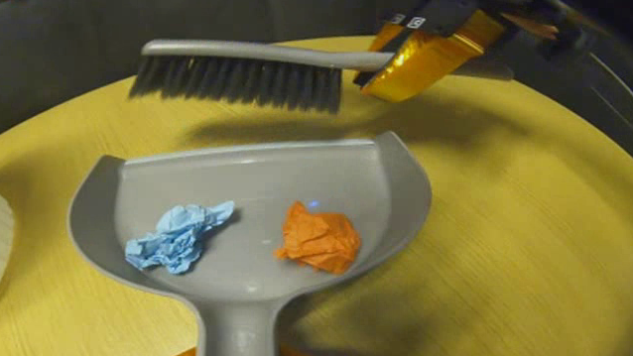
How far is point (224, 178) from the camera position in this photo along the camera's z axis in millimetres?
222

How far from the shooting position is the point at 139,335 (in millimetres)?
136

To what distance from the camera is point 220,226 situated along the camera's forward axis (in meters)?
0.193

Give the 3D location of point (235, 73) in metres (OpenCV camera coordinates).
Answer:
(-0.050, -0.082, 0.198)

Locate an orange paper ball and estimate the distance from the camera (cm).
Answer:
(319, 238), 17.6 cm

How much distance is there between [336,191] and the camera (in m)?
0.223

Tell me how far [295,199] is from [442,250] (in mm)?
110

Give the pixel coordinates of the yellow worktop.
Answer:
[506, 278]

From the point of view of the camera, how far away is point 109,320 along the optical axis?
5.48 inches

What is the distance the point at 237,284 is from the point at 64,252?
140 millimetres

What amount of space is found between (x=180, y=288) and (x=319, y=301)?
0.270ft

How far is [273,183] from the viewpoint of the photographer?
0.223 m

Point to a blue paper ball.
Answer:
(177,236)

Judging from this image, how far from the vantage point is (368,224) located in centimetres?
20.5

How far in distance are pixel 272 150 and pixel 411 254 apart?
5.18 inches

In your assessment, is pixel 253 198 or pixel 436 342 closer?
pixel 436 342

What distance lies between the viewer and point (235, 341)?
4.27 inches

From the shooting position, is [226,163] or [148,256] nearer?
[148,256]

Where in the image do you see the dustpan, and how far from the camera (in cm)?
[249,213], 20.3 cm

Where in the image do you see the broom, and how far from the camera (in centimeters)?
(239, 74), 20.0 centimeters

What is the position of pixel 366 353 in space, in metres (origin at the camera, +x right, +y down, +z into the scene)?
(0.033, 0.106, 0.146)
